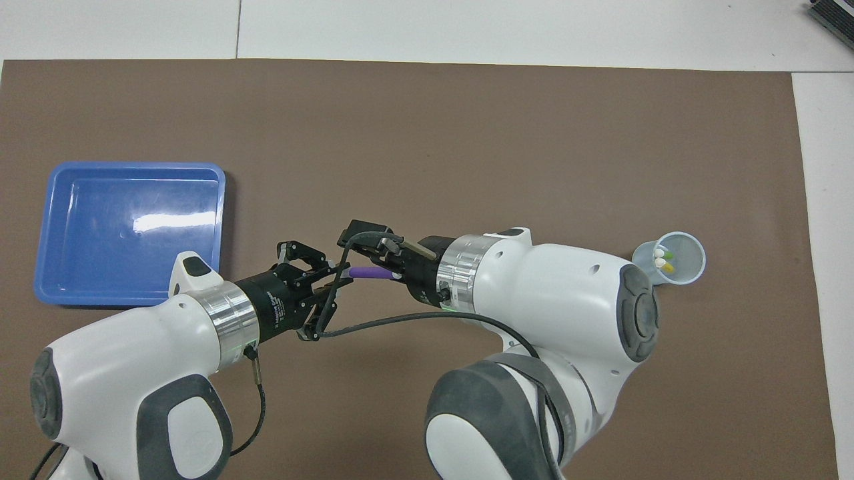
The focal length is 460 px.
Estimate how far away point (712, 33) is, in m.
0.949
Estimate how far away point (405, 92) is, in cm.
92.9
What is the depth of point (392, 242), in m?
0.484
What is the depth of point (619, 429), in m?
0.832
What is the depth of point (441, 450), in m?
0.329
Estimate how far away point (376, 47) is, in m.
0.934
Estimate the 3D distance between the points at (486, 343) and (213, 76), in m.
0.759
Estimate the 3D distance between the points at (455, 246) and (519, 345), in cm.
10.8
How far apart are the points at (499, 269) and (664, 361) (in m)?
0.629
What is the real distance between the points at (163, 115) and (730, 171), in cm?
113.3
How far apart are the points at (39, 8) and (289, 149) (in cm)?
61.3
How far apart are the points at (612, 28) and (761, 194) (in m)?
0.447
